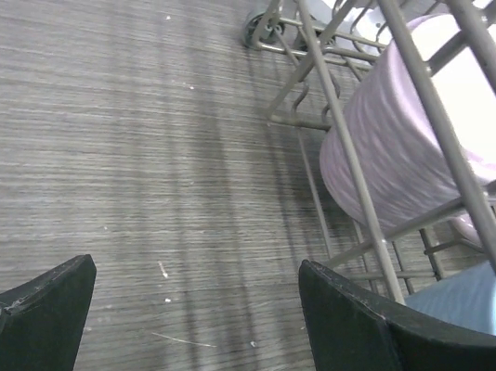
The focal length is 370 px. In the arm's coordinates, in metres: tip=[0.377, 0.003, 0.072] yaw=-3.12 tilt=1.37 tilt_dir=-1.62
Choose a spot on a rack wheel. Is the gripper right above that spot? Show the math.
Rack wheel: pixel (268, 37)
Spot straight below the gripper: (161, 302)
Error right in the image ≈ 0.072 m
Error up in the image ≈ 0.223 m
Image right, in the arm's axes = (cos(yaw), sin(yaw)) = (cos(-3.12), sin(-3.12)) = (-1.000, -0.022)
Image up, in the arm's axes = (-sin(yaw), cos(yaw)) = (0.022, -1.000)
Move = error right × image right + error up × image up = 0.072 × (-1.000, -0.022) + 0.223 × (0.022, -1.000) = (-0.067, -0.225) m
New position = tip + move = (0.377, 0.003) + (-0.067, -0.225) = (0.310, -0.222) m
Length of the move = √((-0.067)² + (-0.225)²) = 0.235 m
Lined up (within 0.02 m)? 0.235 ≥ 0.02, so no
